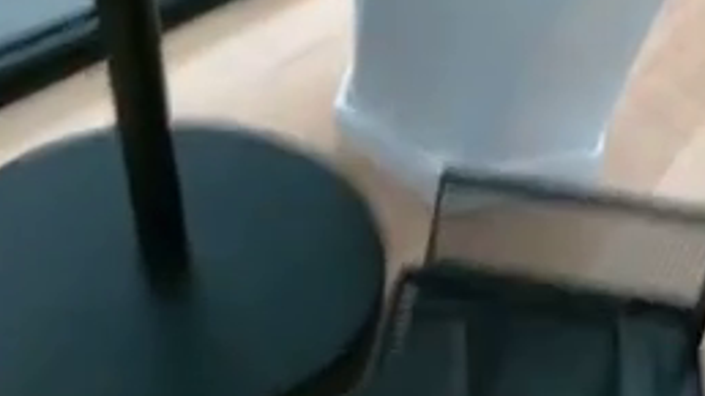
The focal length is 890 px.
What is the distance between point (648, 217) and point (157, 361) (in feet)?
0.552

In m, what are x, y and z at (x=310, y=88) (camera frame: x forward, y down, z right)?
(0.443, -0.053, -0.019)

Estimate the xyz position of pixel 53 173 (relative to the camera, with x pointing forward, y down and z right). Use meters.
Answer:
(0.340, -0.009, -0.105)

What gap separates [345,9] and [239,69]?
0.086 meters

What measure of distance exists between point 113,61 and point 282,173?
0.101 m

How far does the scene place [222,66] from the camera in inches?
17.92

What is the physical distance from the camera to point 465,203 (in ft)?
1.043

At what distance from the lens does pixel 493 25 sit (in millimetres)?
312

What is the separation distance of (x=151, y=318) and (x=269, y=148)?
0.094m

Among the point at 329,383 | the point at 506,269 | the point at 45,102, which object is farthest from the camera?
the point at 45,102

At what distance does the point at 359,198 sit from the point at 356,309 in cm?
5.7

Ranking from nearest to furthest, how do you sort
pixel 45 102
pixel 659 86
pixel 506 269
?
pixel 506 269 < pixel 45 102 < pixel 659 86

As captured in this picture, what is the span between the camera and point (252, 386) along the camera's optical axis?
0.269 metres

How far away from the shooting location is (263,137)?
0.362m

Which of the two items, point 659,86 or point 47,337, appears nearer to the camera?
point 47,337

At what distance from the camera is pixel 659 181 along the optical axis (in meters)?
0.394

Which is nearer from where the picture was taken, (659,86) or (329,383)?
(329,383)

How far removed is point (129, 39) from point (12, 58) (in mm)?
189

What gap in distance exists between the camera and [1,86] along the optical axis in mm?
412

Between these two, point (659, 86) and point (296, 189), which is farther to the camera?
point (659, 86)

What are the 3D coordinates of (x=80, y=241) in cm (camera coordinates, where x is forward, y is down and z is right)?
(31.3, 1.5, -8.8)

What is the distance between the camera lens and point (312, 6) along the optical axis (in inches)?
19.97

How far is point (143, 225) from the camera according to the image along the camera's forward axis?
29.6 cm
